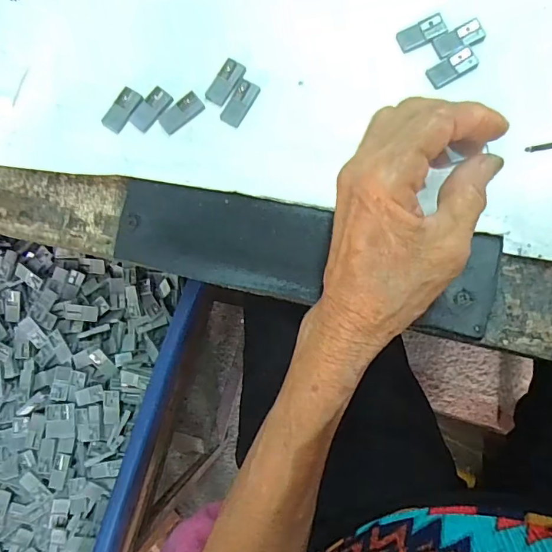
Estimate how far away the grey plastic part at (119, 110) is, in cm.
28.9
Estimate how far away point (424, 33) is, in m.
0.276
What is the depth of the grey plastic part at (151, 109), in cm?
28.7
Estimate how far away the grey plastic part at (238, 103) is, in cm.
28.2
